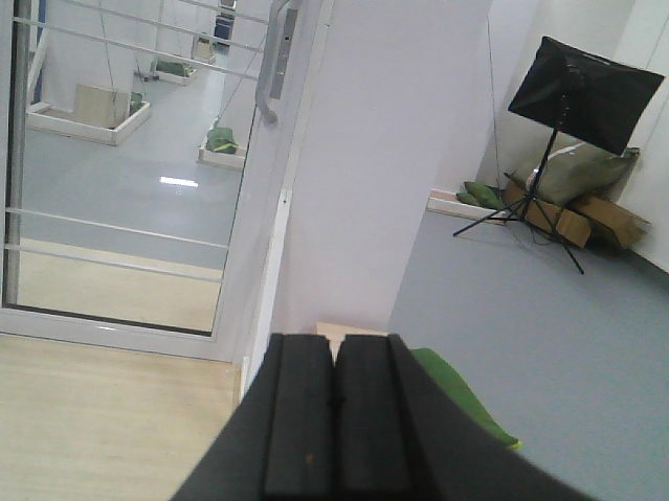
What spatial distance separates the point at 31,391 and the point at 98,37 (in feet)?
2.827

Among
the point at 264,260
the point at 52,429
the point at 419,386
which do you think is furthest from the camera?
the point at 264,260

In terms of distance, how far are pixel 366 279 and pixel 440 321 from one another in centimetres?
84.8

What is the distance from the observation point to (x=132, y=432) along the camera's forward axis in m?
1.236

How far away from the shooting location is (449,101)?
1.334 meters

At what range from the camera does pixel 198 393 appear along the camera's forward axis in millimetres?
1409

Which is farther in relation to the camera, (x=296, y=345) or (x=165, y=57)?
(x=165, y=57)

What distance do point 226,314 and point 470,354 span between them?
103.2cm

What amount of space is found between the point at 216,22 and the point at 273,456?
4.262 ft

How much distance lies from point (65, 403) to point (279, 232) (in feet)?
2.152

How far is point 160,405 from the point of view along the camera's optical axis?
1.338m

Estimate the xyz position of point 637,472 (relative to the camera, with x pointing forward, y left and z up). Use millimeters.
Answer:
(1632, -932, -685)

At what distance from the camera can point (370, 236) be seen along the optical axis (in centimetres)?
146.0

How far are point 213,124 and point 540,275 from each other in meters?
2.392

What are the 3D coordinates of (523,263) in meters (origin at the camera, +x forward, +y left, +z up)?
(3.240, -1.174, -0.076)

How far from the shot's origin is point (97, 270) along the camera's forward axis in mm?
1420

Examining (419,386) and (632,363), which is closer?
(419,386)

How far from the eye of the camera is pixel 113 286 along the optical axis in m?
1.446

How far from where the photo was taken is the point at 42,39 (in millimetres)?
1183

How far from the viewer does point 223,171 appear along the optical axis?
135.8cm

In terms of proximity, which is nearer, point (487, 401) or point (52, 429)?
point (52, 429)

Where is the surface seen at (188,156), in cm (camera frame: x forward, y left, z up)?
(133.0, 37.7, 24.4)

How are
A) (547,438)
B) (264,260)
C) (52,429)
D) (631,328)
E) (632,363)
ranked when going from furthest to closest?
(631,328) > (632,363) > (547,438) > (264,260) > (52,429)
